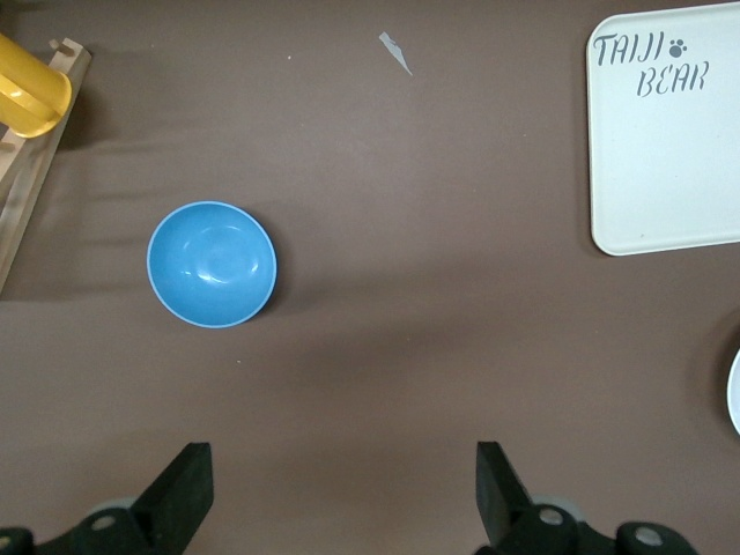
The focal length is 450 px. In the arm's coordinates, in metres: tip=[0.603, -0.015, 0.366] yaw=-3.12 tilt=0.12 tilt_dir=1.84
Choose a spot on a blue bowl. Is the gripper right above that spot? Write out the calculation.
Blue bowl: pixel (212, 264)
Going straight down, the gripper lands at: (355, 272)
Gap right in the image: about -0.164 m
Gap up in the image: about 0.016 m
Image right, in the arm's axes = (cos(yaw), sin(yaw)) = (cos(-3.12), sin(-3.12)) = (-1.000, -0.022)
Image up, in the arm's axes = (-sin(yaw), cos(yaw)) = (0.022, -1.000)
Move = gap right * image right + gap up * image up = -0.164 * (-1.000, -0.022) + 0.016 * (0.022, -1.000) = (0.164, -0.012) m
New position = tip + move = (0.603, -0.015) + (0.164, -0.012) = (0.767, -0.027) m
Length of the move = sqrt(0.164^2 + (-0.012)^2) = 0.164 m
Lined up (within 0.02 m)? 0.164 >= 0.02, so no
